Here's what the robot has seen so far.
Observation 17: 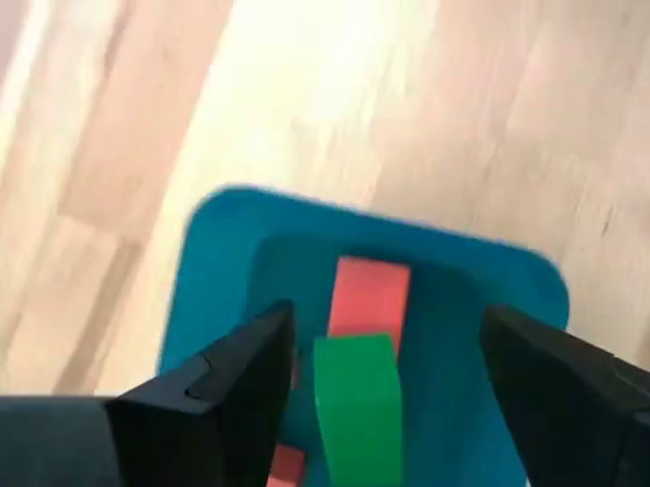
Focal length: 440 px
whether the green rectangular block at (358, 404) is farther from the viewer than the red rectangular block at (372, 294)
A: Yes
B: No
B

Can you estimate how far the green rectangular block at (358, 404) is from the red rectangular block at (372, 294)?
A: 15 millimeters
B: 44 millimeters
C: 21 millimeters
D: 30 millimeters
B

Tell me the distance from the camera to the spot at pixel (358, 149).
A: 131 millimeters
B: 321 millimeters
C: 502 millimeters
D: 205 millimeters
D

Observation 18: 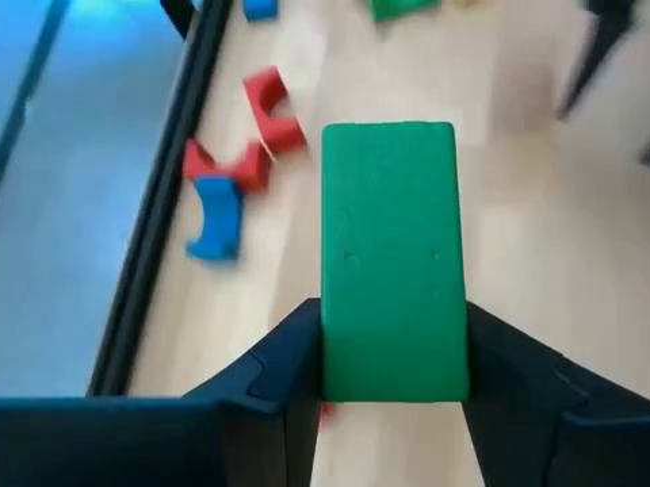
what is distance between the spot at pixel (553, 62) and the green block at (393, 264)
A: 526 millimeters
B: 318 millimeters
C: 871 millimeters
B

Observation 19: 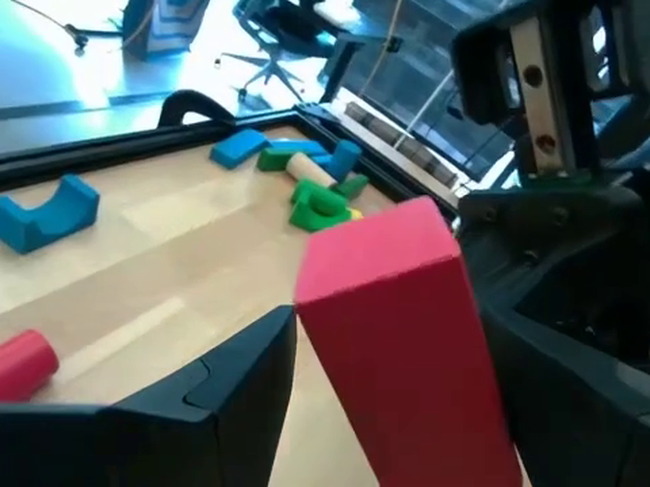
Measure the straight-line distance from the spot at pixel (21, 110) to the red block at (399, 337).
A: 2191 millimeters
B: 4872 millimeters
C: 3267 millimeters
A

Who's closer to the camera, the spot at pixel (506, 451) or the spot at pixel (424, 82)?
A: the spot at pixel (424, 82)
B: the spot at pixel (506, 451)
B

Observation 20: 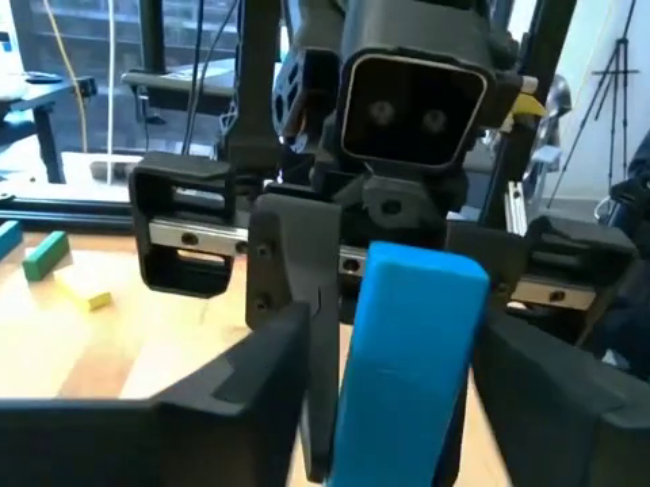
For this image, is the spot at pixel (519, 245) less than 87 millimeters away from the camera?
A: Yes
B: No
B

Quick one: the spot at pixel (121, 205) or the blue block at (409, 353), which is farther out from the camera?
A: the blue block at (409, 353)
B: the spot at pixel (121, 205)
B

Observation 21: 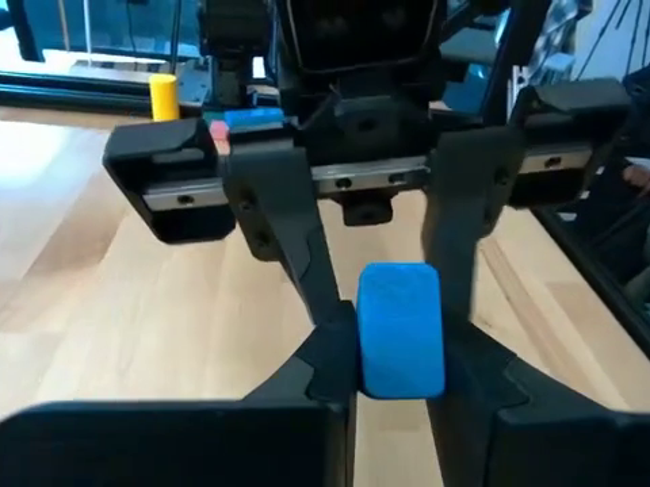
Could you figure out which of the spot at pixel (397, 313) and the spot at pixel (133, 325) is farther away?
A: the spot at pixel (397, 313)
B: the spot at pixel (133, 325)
B

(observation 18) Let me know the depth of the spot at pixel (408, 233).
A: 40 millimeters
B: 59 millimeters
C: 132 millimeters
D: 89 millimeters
D

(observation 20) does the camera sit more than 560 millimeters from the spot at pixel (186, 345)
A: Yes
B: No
B

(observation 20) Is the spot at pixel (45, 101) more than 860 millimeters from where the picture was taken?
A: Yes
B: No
A

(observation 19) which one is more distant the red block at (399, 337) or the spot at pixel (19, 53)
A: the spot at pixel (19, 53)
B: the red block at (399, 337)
A

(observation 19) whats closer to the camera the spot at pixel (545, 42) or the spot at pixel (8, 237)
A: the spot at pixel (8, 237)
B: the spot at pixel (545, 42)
B

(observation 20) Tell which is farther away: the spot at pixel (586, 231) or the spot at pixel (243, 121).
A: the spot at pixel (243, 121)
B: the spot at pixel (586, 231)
A

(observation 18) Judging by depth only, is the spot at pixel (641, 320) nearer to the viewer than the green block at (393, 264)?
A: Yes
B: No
B

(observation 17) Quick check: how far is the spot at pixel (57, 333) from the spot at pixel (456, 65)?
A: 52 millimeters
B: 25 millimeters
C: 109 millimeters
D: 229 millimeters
D

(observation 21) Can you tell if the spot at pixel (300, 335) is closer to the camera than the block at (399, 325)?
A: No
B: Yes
A

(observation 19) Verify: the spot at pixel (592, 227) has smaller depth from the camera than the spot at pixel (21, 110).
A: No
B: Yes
B

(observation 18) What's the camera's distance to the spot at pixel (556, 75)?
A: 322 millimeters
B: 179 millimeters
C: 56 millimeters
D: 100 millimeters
A

